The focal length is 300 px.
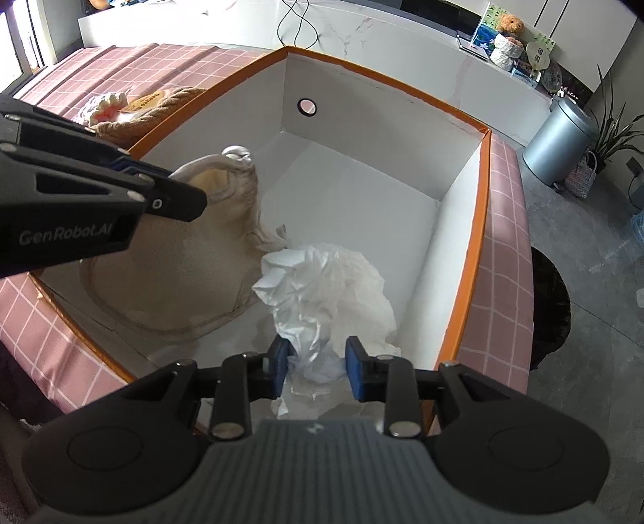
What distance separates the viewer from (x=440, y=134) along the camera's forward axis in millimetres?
245

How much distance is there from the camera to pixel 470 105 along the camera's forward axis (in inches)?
45.04

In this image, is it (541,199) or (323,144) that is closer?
(323,144)

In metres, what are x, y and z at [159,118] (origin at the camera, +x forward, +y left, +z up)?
(0.257, 0.166, 0.161)

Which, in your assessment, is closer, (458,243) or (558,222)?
(458,243)

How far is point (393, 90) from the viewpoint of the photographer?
0.231 metres

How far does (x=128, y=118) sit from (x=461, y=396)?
397 mm

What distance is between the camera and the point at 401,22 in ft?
3.255

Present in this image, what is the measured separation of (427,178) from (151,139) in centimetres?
26.4

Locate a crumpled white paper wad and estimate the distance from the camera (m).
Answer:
(325, 290), 0.138 m

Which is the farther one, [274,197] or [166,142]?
[274,197]

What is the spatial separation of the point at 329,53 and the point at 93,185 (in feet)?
4.966

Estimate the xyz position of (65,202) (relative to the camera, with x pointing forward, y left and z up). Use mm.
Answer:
(58, 67, 18)

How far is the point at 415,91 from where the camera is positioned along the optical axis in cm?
22.4

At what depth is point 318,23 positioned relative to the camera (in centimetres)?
104.5

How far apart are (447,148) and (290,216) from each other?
16.6 centimetres

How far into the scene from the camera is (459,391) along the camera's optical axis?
0.225 feet

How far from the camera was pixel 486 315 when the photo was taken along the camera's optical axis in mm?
256
